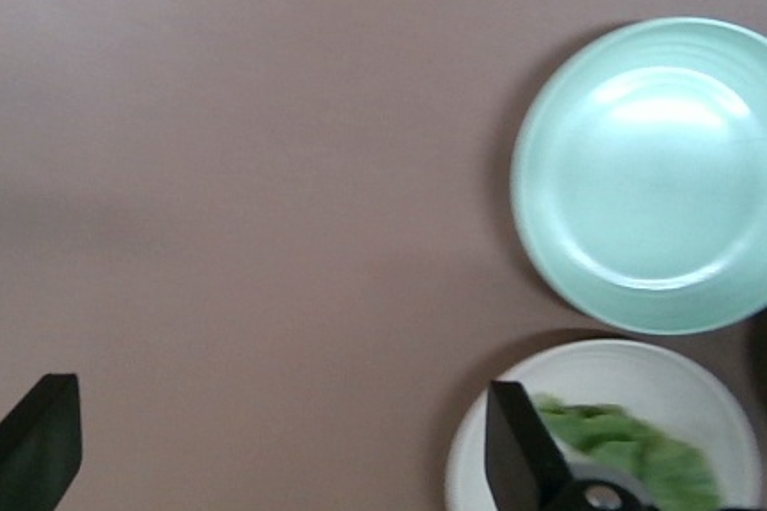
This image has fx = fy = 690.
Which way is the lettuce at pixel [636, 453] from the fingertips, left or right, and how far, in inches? From here, 8.5 in to the right.
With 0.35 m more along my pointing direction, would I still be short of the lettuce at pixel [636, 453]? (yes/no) No.
